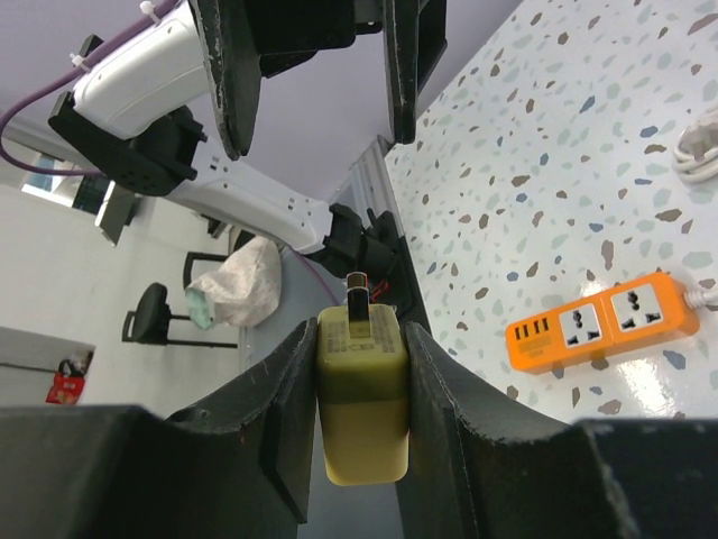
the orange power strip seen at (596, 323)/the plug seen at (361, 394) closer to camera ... plug
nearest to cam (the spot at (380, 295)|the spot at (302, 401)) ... spot at (302, 401)
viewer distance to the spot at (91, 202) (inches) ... 110.0
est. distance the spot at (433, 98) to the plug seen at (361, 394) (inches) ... 30.4
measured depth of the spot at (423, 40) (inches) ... 6.8
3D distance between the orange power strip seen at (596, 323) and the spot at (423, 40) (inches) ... 12.1
